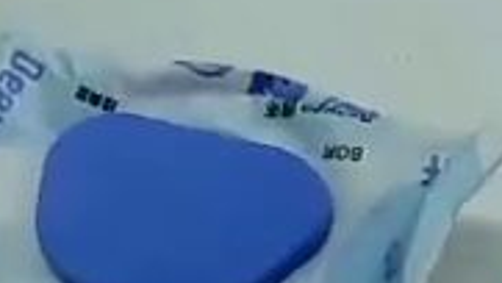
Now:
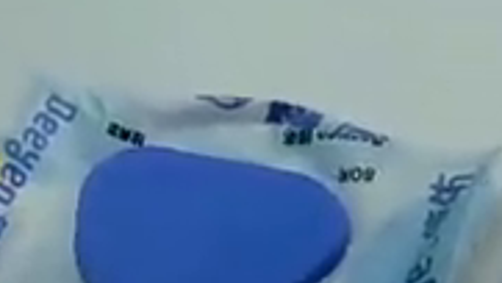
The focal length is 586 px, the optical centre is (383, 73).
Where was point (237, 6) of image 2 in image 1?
[245, 21]
